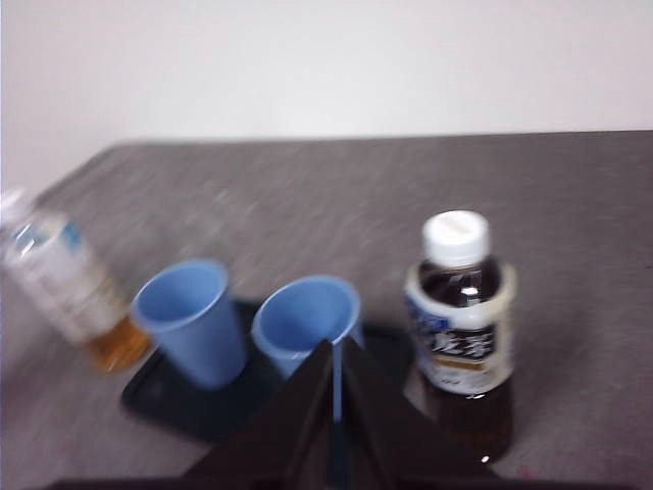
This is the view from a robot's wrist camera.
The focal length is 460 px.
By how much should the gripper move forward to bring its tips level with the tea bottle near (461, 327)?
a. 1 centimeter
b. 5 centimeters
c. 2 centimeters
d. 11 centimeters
d

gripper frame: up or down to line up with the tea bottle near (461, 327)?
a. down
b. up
a

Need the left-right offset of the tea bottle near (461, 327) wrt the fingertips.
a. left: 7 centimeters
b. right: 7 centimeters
b

